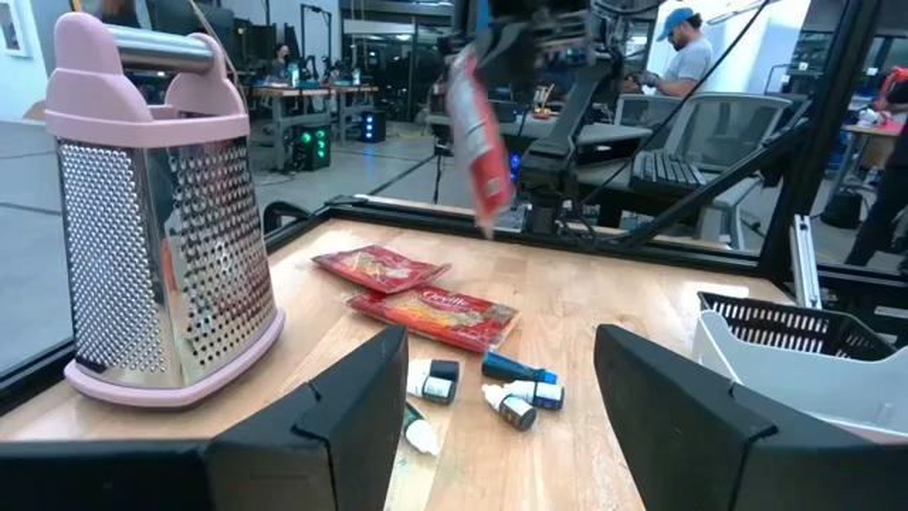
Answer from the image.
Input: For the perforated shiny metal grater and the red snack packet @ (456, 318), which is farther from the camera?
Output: Probably the red snack packet.
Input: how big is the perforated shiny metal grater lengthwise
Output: Estimated 25.5 centimeters.
